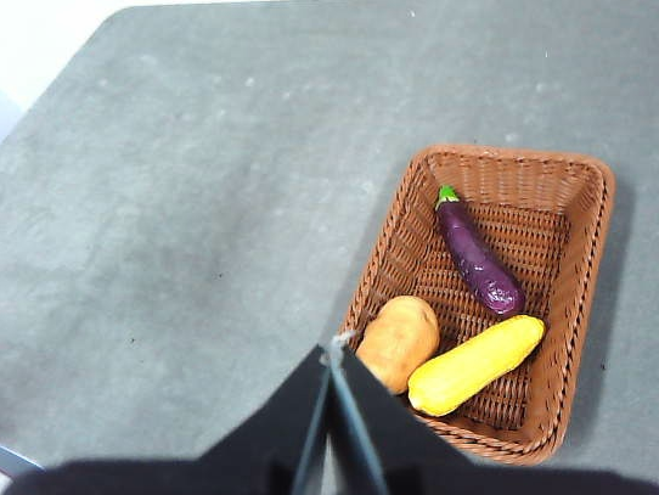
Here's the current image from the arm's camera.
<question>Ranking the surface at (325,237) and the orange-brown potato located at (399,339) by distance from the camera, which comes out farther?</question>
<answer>surface at (325,237)</answer>
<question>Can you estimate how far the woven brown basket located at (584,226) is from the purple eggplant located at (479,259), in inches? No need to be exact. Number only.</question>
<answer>4</answer>
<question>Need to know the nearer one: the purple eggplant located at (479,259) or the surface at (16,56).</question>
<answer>purple eggplant located at (479,259)</answer>
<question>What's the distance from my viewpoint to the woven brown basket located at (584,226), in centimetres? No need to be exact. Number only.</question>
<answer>49</answer>
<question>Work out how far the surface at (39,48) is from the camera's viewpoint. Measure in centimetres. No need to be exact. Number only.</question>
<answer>131</answer>
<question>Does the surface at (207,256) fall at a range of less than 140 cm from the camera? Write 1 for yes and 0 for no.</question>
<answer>1</answer>
